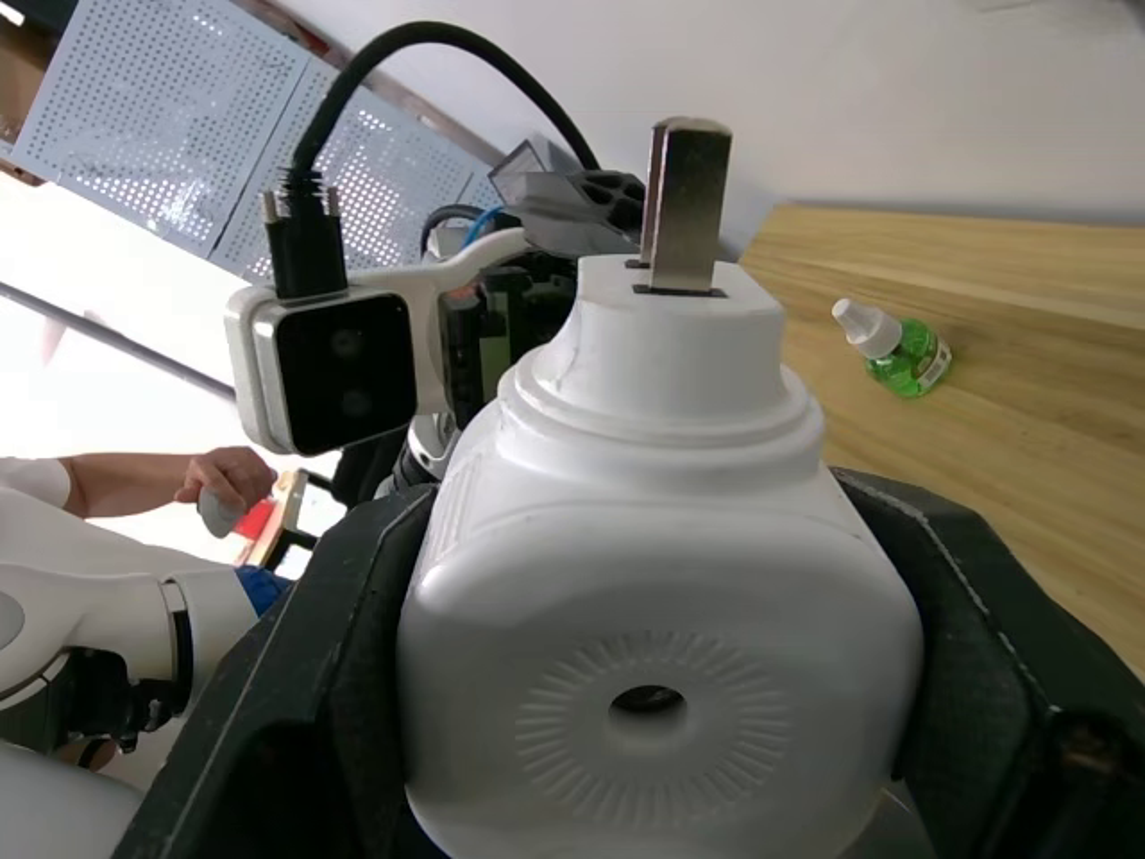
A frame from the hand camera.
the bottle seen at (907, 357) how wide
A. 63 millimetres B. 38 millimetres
B
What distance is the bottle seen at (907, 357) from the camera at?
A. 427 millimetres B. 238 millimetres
A
